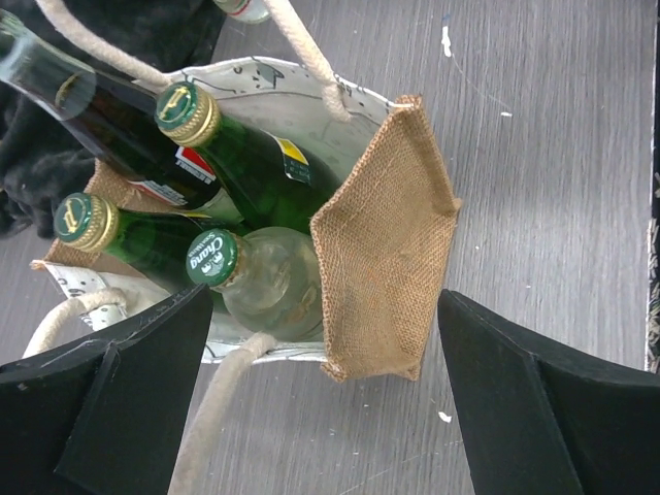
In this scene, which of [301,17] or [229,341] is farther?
[301,17]

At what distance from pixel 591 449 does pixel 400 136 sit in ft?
0.49

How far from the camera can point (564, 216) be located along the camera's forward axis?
11.22 inches

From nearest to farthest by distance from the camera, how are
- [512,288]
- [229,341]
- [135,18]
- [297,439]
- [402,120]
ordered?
[402,120] → [229,341] → [512,288] → [297,439] → [135,18]

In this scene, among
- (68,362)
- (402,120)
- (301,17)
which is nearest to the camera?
(68,362)

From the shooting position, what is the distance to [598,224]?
27.6 centimetres

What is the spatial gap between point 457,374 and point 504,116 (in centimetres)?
25.9

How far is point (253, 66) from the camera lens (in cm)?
22.2

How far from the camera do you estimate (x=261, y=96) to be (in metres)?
0.25

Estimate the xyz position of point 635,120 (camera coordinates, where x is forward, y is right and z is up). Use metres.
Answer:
(0.283, 0.216, 0.092)

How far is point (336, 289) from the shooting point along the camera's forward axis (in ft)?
0.58

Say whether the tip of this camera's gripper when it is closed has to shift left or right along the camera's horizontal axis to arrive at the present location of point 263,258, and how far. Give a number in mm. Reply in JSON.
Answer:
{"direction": "left", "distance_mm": 31}

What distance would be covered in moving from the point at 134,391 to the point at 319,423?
24.5 centimetres

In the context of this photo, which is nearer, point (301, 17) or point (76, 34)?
point (76, 34)

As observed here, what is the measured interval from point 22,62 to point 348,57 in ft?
0.93

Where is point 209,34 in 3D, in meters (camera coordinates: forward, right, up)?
(0.452, -0.136, 0.243)

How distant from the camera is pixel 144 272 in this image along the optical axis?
0.23 m

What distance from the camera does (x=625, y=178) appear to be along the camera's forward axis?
0.28m

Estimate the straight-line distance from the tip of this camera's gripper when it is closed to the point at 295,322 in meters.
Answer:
0.07

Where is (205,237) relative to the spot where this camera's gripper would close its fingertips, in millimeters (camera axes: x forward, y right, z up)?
(30, -53, 22)

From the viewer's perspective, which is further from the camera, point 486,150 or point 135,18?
point 135,18

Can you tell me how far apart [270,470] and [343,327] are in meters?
0.20

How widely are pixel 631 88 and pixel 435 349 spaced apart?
236 millimetres

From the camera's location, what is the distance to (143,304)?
0.842ft

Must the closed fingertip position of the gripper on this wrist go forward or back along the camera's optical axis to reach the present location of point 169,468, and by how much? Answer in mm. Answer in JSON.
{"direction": "back", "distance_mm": 38}

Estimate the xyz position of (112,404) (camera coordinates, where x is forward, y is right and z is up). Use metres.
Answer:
(0.082, -0.044, -0.032)

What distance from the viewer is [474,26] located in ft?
1.14
